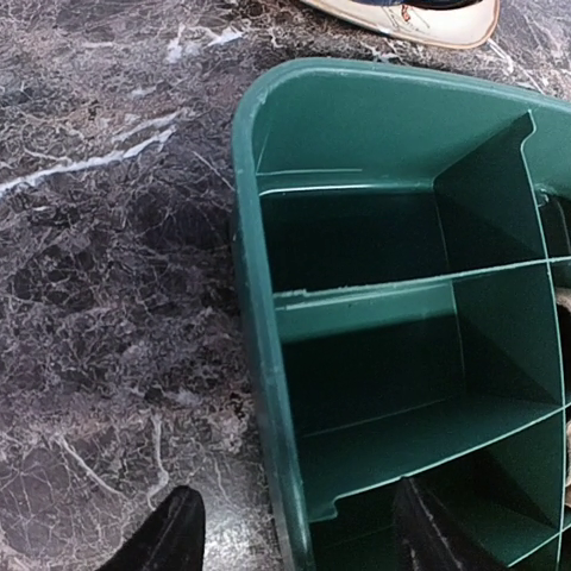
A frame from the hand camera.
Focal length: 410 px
### Suppose the beige saucer at (462, 29) gets flicked horizontally so it leaves the picture as soon as possible. Does it go left or right?
right

### To get the beige saucer at (462, 29) out of the picture by the longest sideways route, do I slide it left or right?
left

